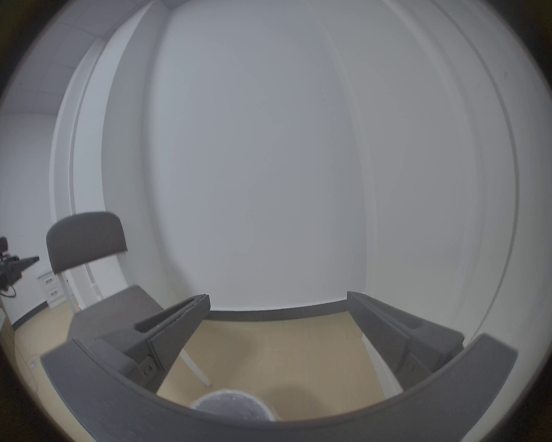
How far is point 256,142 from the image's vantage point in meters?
0.610

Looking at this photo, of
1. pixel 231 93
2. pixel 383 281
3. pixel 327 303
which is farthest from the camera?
pixel 327 303

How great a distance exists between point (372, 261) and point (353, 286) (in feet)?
1.230

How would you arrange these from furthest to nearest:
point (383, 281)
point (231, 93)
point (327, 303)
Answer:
1. point (327, 303)
2. point (231, 93)
3. point (383, 281)

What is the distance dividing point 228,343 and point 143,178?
1051 mm

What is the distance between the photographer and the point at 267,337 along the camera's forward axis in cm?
66.4

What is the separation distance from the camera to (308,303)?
738mm

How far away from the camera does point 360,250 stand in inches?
25.47

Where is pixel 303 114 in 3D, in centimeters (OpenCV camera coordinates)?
(11.8, -47.5, 56.8)

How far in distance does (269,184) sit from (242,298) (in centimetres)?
62.9

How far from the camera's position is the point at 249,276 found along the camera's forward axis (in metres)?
0.735

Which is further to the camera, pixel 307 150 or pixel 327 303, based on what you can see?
pixel 327 303

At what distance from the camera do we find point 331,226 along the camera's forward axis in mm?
653

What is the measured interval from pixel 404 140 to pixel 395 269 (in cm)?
28.0

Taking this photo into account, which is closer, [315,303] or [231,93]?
[231,93]

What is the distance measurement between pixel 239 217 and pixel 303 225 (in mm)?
293

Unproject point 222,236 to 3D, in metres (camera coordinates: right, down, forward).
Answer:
(-0.269, 0.073, 0.706)

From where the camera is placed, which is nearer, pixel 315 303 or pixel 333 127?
pixel 333 127

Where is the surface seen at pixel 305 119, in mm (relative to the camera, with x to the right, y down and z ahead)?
(127, -448, 573)

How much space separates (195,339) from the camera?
0.654 meters

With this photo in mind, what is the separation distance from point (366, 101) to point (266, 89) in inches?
20.25

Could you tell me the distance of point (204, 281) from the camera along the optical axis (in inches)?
30.17

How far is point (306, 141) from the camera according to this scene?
59.3 centimetres
